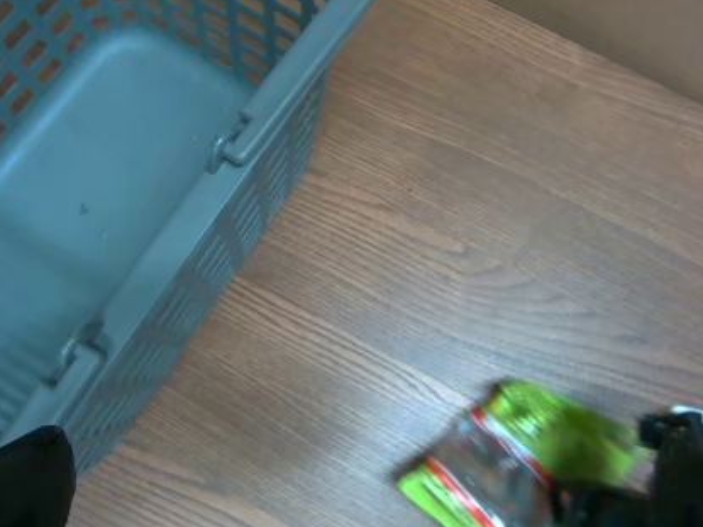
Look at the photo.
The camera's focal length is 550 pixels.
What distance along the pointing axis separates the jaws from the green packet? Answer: 28.5 centimetres
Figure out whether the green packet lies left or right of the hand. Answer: Right
